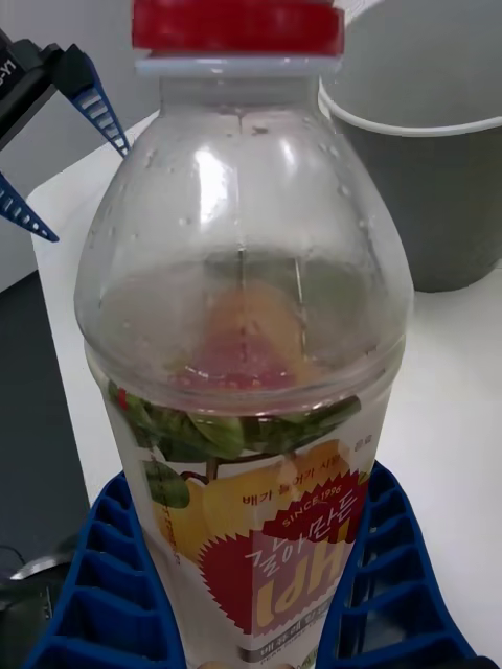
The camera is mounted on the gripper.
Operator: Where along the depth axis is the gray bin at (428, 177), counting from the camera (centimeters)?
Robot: Estimated at 30.1 centimeters.
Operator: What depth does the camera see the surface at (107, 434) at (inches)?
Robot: It's about 19.5 inches away.
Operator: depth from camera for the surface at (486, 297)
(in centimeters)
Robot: Maybe 43.6 centimeters.
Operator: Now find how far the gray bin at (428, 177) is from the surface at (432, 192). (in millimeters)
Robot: Looks like 18 millimeters.
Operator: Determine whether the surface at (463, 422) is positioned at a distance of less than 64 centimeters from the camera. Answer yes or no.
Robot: Yes.
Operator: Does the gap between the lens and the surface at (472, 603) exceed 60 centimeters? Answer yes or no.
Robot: No.
